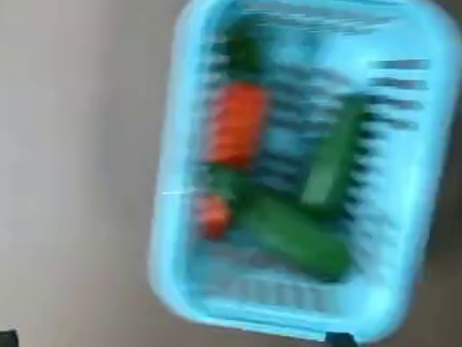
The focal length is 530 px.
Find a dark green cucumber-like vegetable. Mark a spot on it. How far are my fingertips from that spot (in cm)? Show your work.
Where the fingertips would meet: pixel (175, 338), depth: about 15.6 cm
Dark green cucumber-like vegetable: pixel (320, 196), depth: about 51.0 cm
Ahead = object depth - fingertip depth = 51.0 - 15.6 = 35.4 cm
Right of the fingertips: about 12.2 cm
Down from the fingertips: about -1.4 cm
Straight-line distance = sqrt(ahead^2 + right^2 + down^2) = sqrt(35.4^2 + 12.2^2 + (-1.4)^2) = 37.5 cm
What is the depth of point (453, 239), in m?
0.556
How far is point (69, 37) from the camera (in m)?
0.549
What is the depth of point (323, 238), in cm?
48.9
